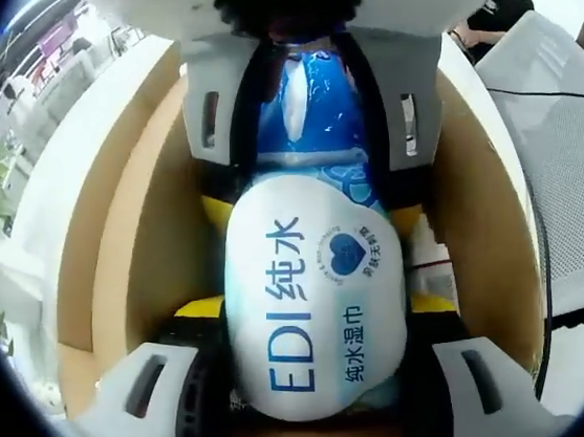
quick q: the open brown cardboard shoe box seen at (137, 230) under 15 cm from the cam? Yes.
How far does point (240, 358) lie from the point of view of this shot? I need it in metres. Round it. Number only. 0.08
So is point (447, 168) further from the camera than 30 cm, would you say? No.
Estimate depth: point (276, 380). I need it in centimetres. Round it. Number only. 7
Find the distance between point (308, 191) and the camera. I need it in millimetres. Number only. 94
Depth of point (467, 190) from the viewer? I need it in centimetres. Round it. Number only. 9
